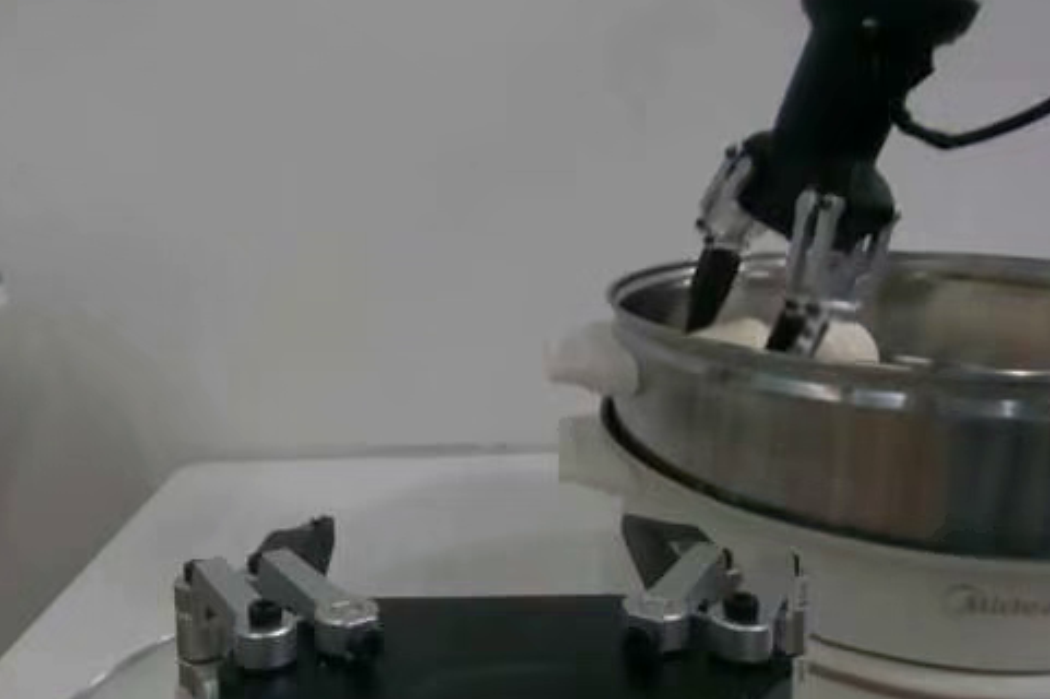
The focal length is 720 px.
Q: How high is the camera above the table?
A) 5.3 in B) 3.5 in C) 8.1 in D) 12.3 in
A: D)
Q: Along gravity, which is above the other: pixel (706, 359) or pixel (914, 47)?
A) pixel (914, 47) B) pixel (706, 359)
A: A)
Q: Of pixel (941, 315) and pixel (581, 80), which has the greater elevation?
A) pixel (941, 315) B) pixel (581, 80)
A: B)
